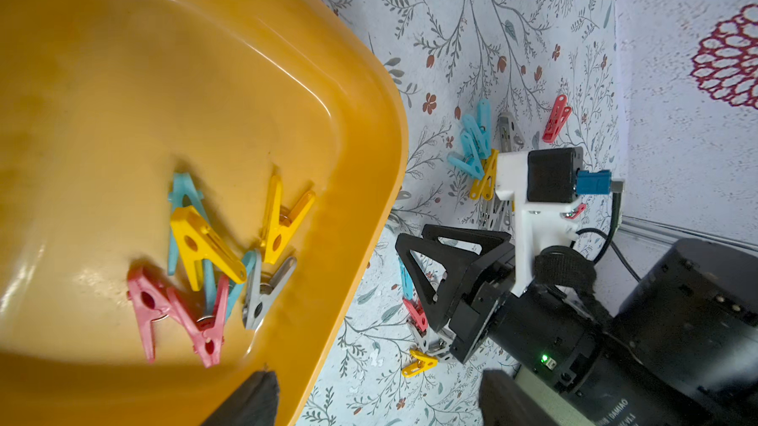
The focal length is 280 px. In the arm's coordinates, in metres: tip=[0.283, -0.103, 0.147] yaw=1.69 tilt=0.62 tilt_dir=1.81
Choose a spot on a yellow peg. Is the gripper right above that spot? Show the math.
Yellow peg: pixel (201, 244)
Going straight down, the gripper lands at: (274, 241)
Gap right in the picture ≈ -0.040 m
Gap up in the picture ≈ 0.016 m
Picture right, in the arm's axes = (cos(yaw), sin(yaw)) = (cos(1.69), sin(1.69)) = (-0.119, 0.993)
Picture up, in the arm's axes = (-sin(yaw), cos(yaw)) = (-0.993, -0.119)
Move = gap right × picture right + gap up × picture up = -0.040 × (-0.119, 0.993) + 0.016 × (-0.993, -0.119) = (-0.011, -0.042) m
New position = tip + move = (0.283, -0.103) + (-0.011, -0.042) = (0.272, -0.145) m
Length of the move = √((-0.011)² + (-0.042)²) = 0.043 m
Lined up (within 0.02 m)? 0.043 ≥ 0.02, so no
